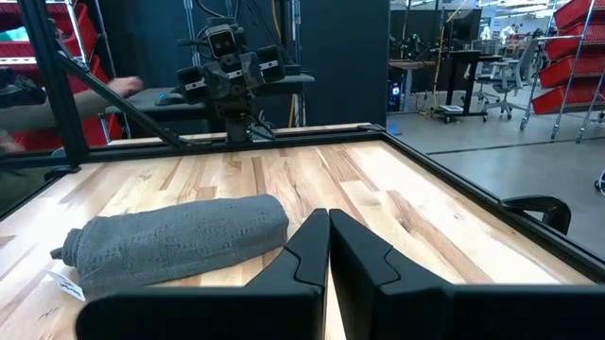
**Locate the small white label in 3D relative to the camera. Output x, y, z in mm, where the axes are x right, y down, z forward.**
(-248, 120, 321)

